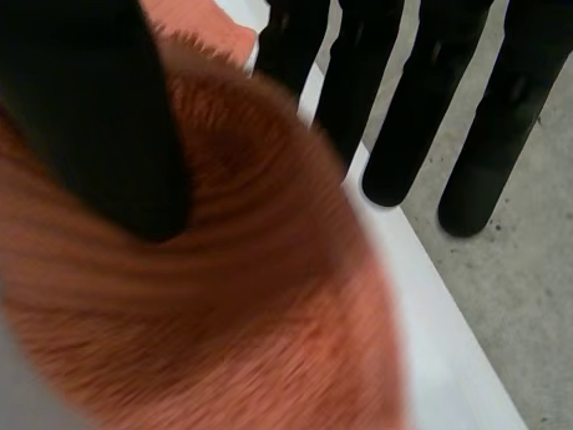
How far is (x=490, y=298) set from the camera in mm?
499

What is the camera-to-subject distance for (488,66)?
1.722 feet

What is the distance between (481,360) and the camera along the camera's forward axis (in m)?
0.458

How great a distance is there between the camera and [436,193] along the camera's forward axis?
54.1cm

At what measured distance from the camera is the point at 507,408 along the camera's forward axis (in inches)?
17.42

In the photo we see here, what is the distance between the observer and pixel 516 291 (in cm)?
48.7

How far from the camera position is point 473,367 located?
41.9 cm

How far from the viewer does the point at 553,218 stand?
0.477m

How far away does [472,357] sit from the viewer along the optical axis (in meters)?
0.435
